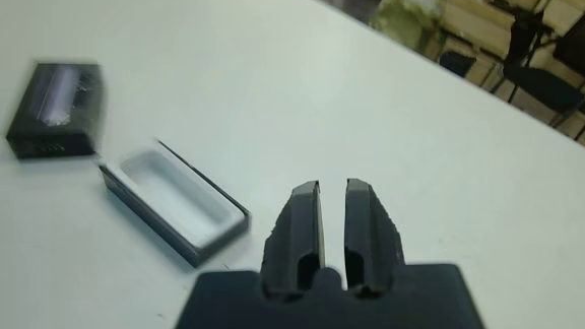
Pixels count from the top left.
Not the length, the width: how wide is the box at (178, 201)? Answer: Just about 5.1cm.
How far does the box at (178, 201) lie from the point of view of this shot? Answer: Close to 23.5cm.
